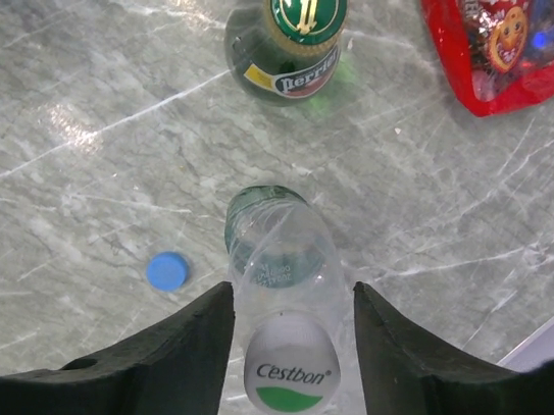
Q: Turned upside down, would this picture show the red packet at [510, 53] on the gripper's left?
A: yes
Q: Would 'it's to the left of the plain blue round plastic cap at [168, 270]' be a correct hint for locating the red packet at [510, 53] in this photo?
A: no
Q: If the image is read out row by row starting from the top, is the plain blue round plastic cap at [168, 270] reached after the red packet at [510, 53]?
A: yes
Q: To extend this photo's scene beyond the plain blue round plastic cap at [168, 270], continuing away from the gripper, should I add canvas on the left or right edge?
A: left
